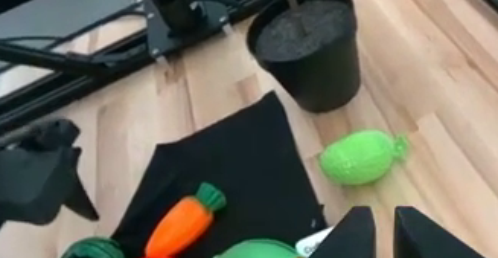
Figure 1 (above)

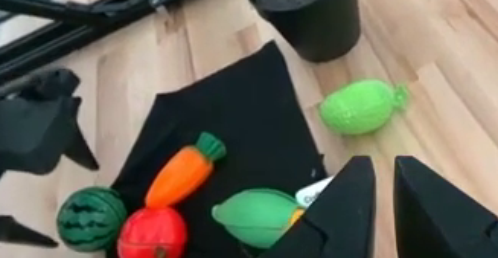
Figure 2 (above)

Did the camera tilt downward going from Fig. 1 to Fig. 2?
yes
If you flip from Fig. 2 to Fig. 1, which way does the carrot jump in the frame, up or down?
down
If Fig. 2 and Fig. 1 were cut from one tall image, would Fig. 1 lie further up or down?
up
